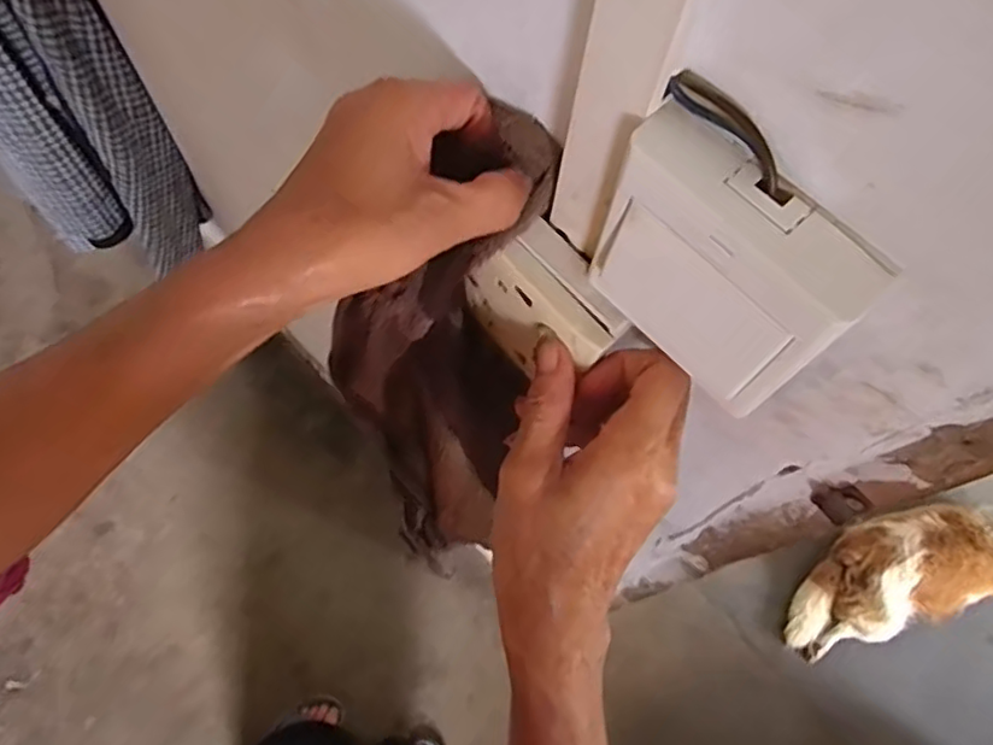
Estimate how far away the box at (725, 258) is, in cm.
24.0
